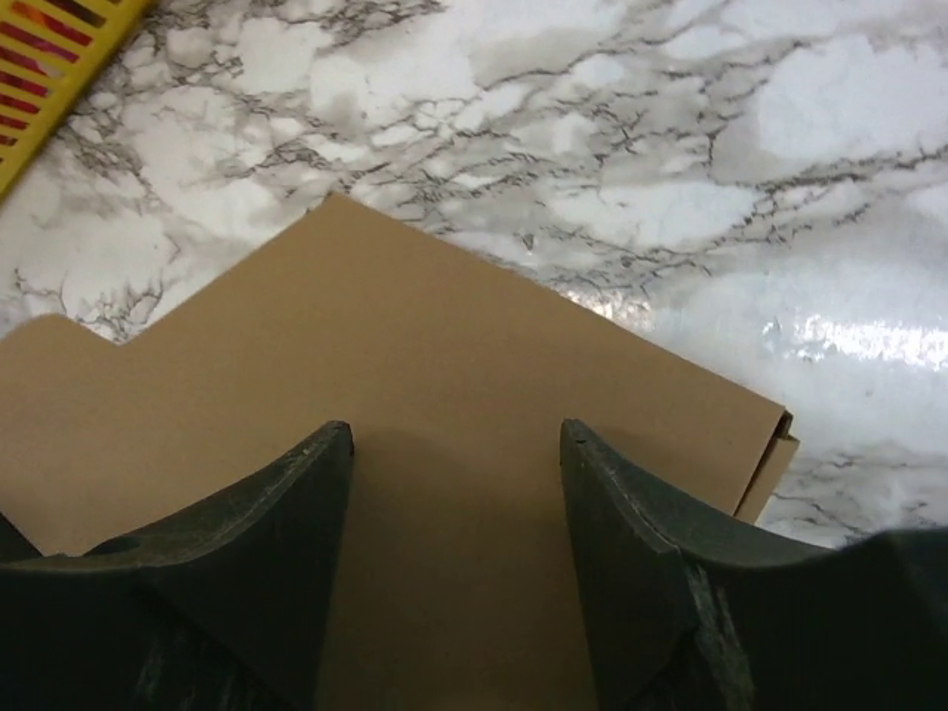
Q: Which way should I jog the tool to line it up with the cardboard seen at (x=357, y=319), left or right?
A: Left
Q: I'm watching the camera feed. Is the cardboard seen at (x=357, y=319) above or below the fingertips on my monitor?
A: Above
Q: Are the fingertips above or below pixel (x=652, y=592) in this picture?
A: Above
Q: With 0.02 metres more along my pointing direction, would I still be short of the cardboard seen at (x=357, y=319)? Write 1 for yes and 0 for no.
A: 1
